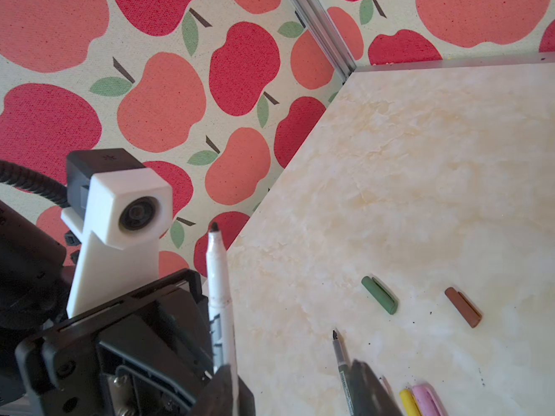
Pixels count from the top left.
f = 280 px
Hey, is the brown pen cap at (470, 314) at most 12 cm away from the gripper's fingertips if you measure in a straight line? no
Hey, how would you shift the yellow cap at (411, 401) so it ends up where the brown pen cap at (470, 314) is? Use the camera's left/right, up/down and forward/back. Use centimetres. right by 6.2 cm; up by 8.1 cm; forward by 0.4 cm
